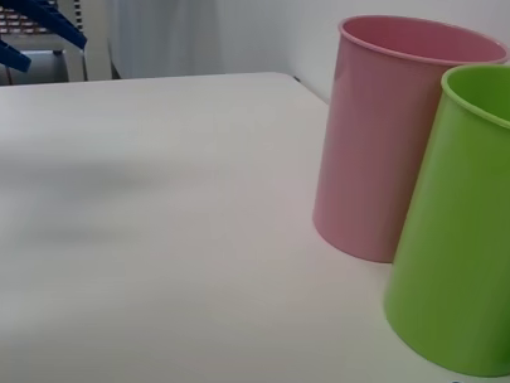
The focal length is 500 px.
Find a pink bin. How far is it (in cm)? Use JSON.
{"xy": [391, 141], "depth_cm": 46.6}
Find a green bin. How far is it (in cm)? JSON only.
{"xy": [486, 221], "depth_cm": 34.7}
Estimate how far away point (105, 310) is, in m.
0.46
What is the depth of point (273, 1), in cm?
104.7
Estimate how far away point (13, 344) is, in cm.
41.5
